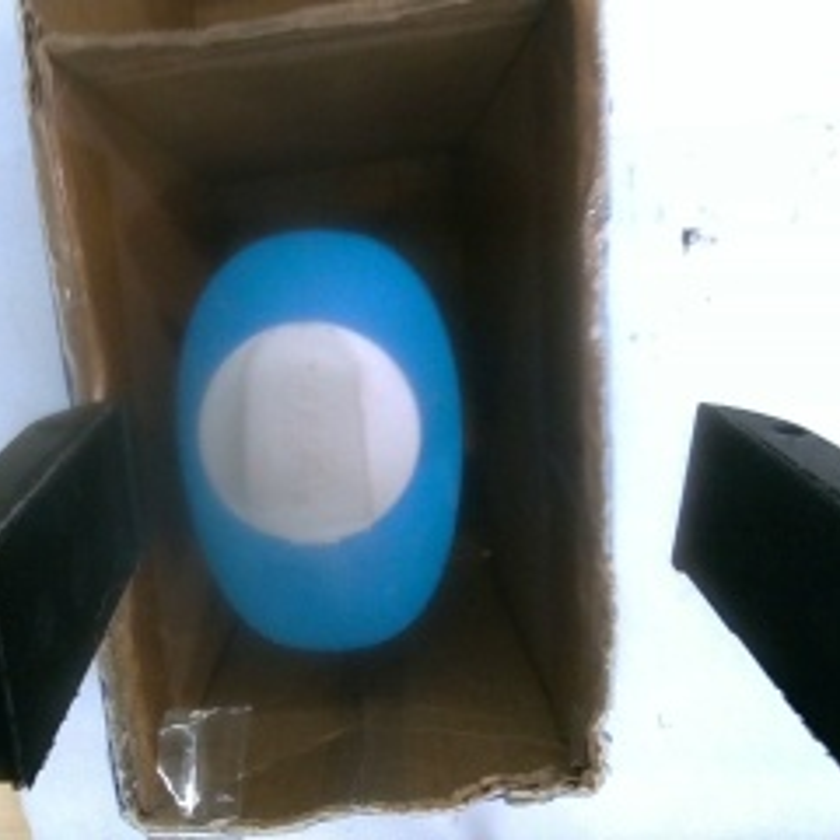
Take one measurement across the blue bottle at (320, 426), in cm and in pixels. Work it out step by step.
Physical span ≈ 7.6 cm
Endpoints: (320, 232), (320, 645)
Span in pixels = 645 − 232 = 413 px
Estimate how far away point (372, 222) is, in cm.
27.5
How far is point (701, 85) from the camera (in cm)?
28.1
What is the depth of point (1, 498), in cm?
7.6
